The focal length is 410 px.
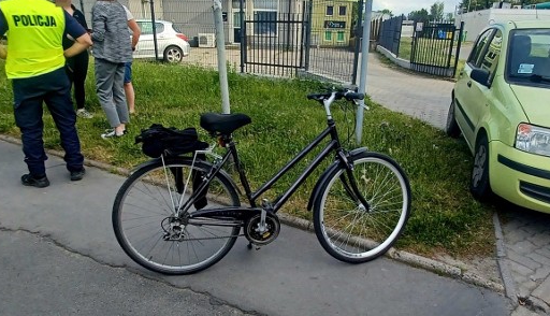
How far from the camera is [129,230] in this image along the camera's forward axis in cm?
310

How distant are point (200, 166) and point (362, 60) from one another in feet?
7.32

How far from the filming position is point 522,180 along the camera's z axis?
3.10 m

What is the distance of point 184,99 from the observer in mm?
7235

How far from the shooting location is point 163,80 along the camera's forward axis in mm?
8622

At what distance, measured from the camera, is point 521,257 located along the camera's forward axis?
3.08 m

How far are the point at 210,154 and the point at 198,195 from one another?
0.96ft

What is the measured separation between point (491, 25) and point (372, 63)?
1196 centimetres

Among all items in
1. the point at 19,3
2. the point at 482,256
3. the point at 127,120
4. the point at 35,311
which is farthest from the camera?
the point at 127,120

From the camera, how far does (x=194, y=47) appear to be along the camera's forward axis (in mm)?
20185

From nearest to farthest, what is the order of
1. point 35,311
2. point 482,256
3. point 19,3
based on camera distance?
point 35,311, point 482,256, point 19,3

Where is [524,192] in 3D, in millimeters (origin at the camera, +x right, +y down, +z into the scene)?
(1975, 274, 3120)

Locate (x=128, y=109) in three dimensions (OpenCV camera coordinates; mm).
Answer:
(-1987, -676, 5808)

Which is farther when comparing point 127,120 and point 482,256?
point 127,120

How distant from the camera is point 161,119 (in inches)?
243

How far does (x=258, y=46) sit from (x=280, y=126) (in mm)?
5929

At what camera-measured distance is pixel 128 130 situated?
5577 mm

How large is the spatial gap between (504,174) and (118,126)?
4433 mm

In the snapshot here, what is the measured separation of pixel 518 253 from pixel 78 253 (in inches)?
133

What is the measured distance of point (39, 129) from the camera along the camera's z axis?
413 centimetres

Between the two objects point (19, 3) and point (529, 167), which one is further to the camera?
point (19, 3)

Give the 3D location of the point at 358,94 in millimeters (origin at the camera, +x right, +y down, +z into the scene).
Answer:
(606, -463, 2925)
